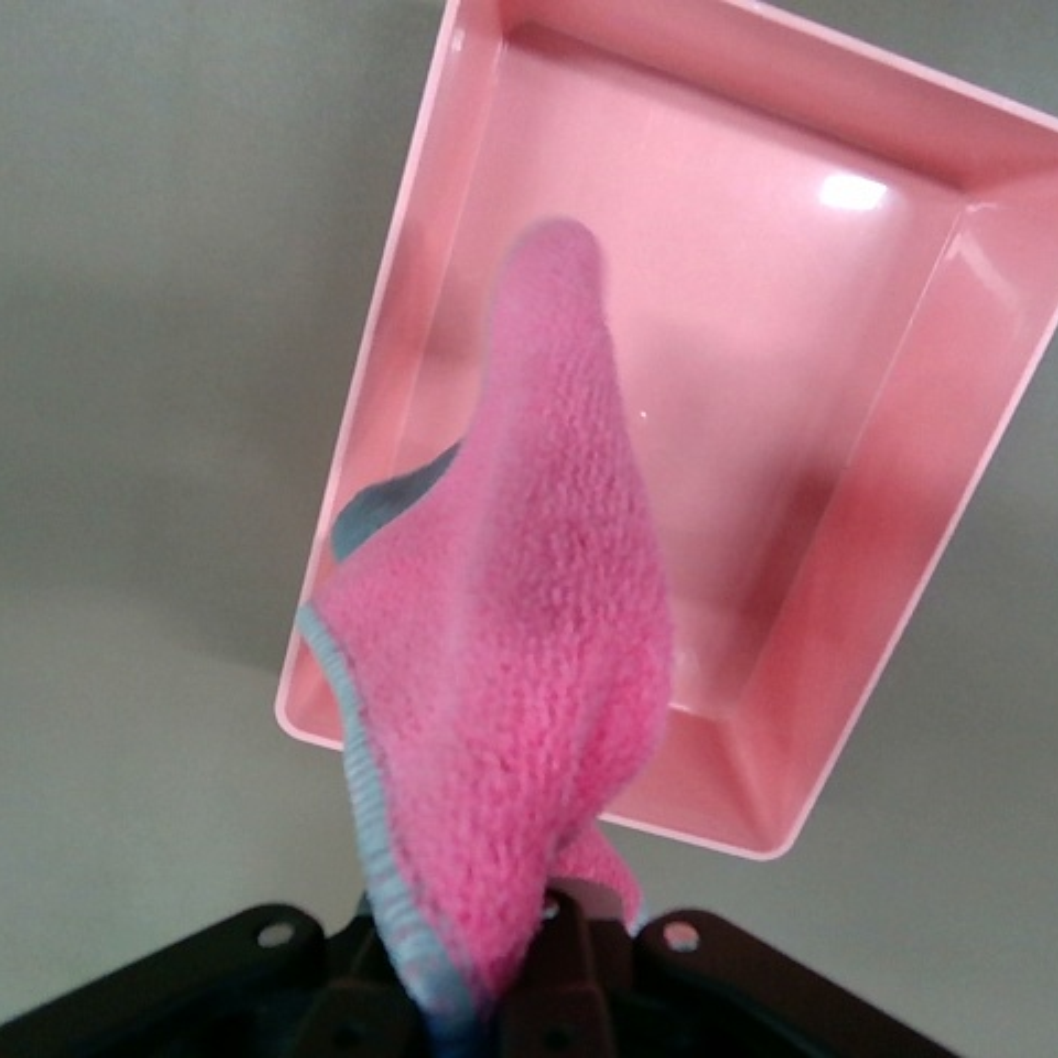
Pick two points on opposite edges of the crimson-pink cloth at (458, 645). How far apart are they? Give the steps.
Physical size: about 6.0 cm
Edge pixels: (328, 671), (667, 604)
Size in the image = sqrt((667 - 328)^2 + (671 - 604)^2) = 346 px
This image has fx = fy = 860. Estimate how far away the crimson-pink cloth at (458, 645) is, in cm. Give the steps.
Depth = focal length * physical size / size in the image = 860 * 6.0 / 346 = 14.9 cm
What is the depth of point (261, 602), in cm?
45.6
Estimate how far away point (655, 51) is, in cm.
34.0
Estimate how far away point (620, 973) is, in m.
0.11
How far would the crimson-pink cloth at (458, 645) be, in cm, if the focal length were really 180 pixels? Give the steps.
Depth = focal length * physical size / size in the image = 180 * 6.0 / 346 = 3.1 cm
